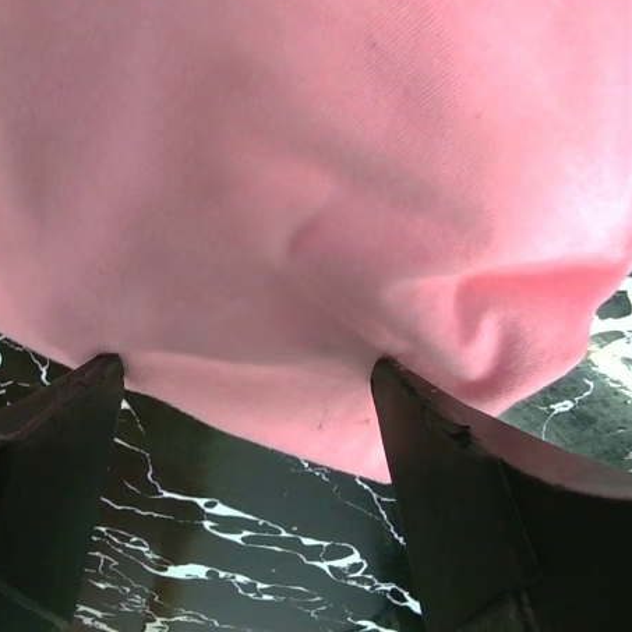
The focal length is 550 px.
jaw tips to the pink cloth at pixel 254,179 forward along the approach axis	1.3 centimetres
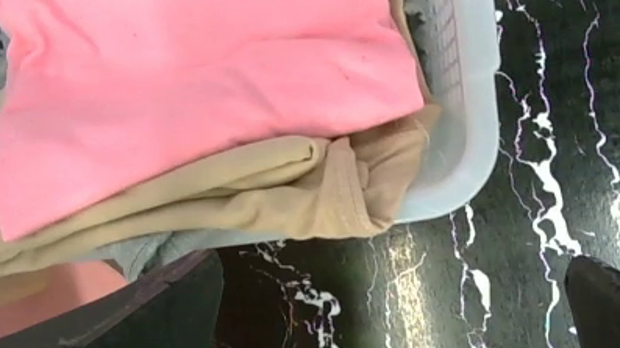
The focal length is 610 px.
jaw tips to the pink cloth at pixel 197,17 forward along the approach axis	21.4 centimetres
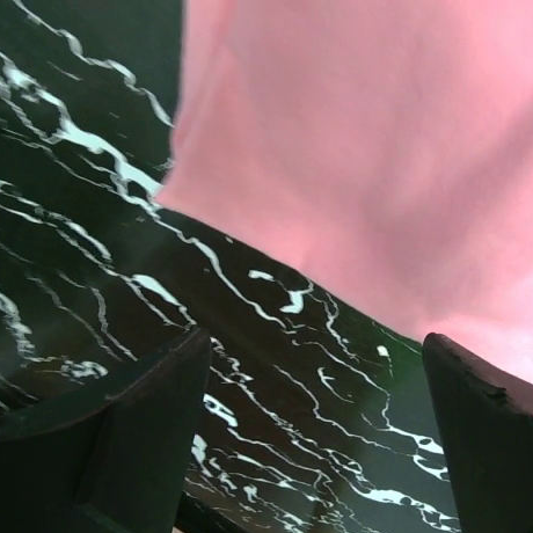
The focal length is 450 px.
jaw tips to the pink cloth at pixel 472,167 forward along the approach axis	5.0 centimetres
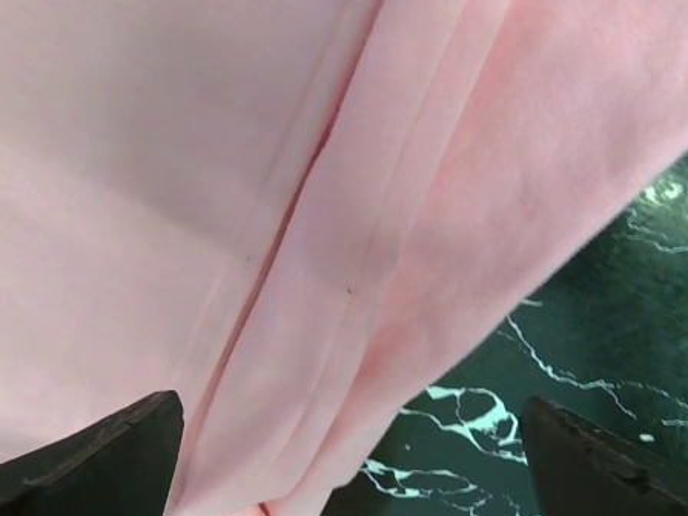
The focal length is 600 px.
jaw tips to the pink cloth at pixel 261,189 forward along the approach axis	6.1 centimetres
